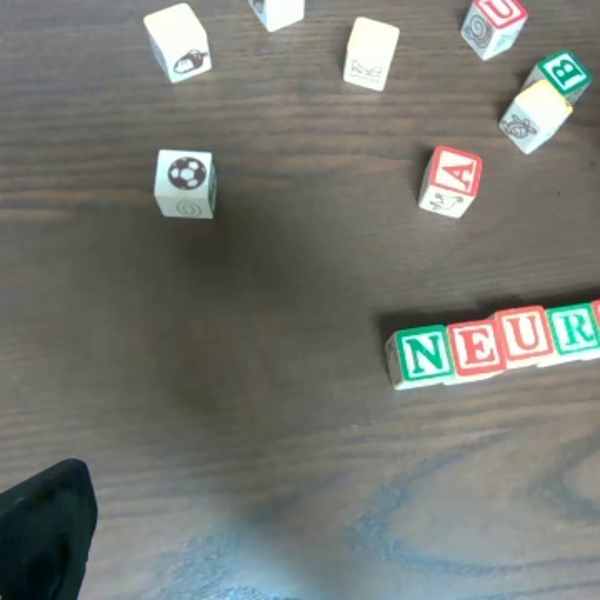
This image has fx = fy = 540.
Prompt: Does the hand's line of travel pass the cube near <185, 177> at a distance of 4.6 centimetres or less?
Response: No

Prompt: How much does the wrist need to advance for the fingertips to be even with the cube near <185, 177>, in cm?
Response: Approx. 23.7 centimetres

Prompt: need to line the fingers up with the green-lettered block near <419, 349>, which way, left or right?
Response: Right

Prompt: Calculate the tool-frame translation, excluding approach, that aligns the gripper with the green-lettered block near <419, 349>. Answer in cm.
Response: Right: 3.8 centimetres and down: 8.2 centimetres

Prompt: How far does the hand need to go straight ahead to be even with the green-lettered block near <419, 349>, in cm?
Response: Approx. 18.5 centimetres

